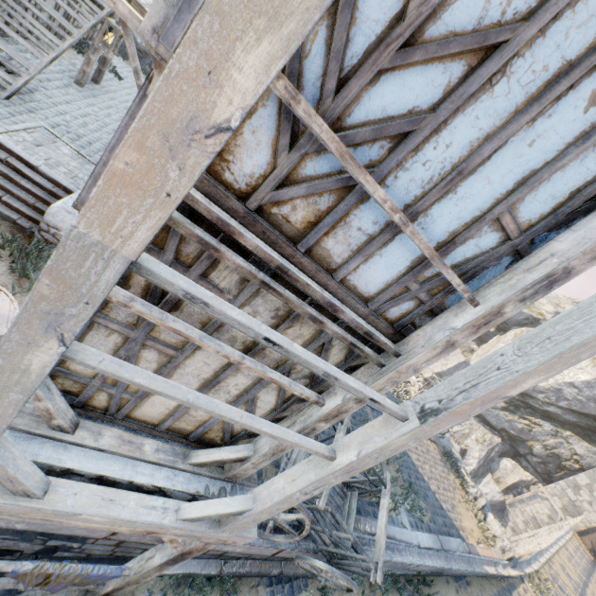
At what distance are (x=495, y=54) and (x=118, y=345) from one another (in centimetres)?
365

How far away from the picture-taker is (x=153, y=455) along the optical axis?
363 centimetres

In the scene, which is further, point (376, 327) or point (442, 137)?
point (376, 327)

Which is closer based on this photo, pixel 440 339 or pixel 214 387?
pixel 440 339

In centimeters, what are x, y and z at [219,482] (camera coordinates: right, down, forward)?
(-106, 249, 409)

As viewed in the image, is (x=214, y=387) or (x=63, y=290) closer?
(x=63, y=290)

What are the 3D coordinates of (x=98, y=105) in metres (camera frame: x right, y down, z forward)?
(-7.01, -6.78, 10.65)

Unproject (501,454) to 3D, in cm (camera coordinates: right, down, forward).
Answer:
(1891, 1453, 2811)

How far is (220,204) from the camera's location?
2.14m

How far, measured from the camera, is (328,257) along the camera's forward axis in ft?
8.46

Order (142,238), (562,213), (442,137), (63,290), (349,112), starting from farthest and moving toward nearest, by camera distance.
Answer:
1. (562,213)
2. (442,137)
3. (349,112)
4. (63,290)
5. (142,238)

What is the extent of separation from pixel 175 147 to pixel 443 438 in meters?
16.9

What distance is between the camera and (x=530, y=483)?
2630cm

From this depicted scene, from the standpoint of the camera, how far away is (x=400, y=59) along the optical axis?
176 centimetres

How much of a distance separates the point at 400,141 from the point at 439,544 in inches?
426

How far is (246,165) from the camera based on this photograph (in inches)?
80.7

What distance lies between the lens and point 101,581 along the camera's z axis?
442cm

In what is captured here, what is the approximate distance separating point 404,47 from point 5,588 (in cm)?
816

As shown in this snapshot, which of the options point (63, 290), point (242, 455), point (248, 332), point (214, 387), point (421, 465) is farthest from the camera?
point (421, 465)

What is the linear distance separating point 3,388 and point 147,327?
1123 millimetres

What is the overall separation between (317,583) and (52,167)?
35.1 ft

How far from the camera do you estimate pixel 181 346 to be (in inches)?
119

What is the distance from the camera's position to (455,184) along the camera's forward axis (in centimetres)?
231
